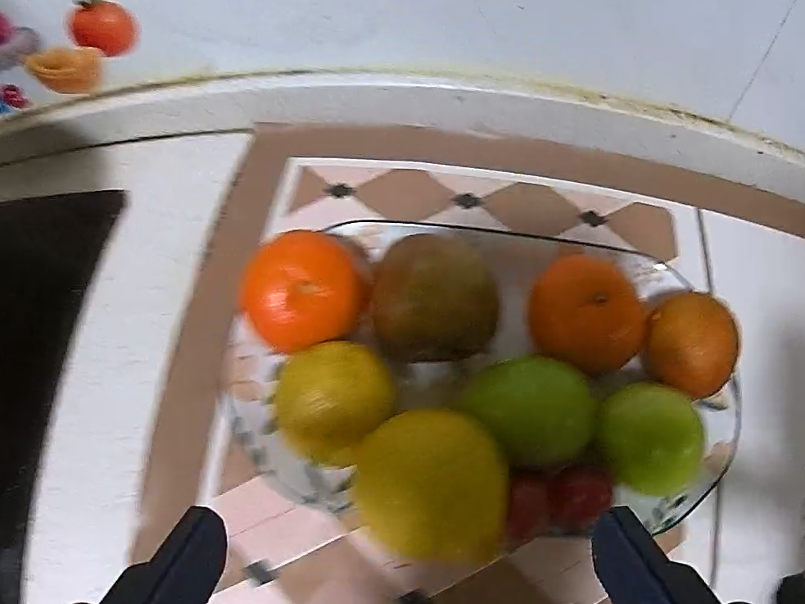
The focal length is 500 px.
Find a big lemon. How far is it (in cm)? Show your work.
Pixel: (332, 392)
Edge pixels: (292, 447), (368, 348)
Apparent size = √((368 - 292)² + (447 - 348)²) = 125 px
Real size ≈ 5.5 cm
Depth = focal length · real size / apparent size = 500 · 5.5 / 125 = 22.0 cm
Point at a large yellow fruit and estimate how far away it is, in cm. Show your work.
Pixel: (432, 473)
Edge pixels: (353, 481), (507, 487)
Apparent size = √((507 - 353)² + (487 - 481)²) = 154 px
Real size ≈ 5.8 cm
Depth = focal length · real size / apparent size = 500 · 5.8 / 154 = 18.8 cm
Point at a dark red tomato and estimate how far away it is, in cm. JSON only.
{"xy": [582, 488], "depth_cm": 20.9}
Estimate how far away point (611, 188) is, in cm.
30.9
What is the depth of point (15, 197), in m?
0.348
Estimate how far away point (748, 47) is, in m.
0.206
